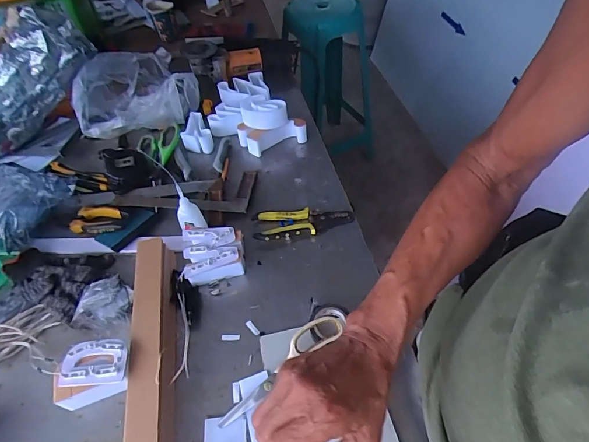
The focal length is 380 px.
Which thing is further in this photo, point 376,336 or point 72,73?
point 72,73

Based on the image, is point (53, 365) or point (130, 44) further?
point (130, 44)

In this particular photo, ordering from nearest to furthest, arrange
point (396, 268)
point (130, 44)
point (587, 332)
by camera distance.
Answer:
point (587, 332), point (396, 268), point (130, 44)

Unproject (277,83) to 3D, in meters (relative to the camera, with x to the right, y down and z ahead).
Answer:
(-0.047, -0.379, 1.036)

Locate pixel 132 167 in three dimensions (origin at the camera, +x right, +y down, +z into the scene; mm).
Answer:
(-309, -103, 720)

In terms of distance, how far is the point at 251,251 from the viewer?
2.068 ft

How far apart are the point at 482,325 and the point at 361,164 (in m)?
1.580

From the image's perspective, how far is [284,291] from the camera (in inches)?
22.56

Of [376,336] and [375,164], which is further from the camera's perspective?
[375,164]

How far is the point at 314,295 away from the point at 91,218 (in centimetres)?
42.3

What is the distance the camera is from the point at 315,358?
12.24 inches

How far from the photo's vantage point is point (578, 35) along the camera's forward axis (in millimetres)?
245

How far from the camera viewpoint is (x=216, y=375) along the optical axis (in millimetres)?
503

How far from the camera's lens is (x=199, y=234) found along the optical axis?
1.938 ft

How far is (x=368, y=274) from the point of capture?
0.576 metres

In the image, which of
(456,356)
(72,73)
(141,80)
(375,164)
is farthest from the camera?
(375,164)

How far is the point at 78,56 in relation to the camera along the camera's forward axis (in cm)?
73.3

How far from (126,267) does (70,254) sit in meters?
0.098

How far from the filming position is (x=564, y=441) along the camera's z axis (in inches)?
9.16

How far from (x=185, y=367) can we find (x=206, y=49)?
28.56 inches

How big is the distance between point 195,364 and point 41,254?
13.67 inches

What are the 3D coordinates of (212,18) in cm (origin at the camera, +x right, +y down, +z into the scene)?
(-24.2, -59.7, 111.5)

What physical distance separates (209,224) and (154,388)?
0.278m
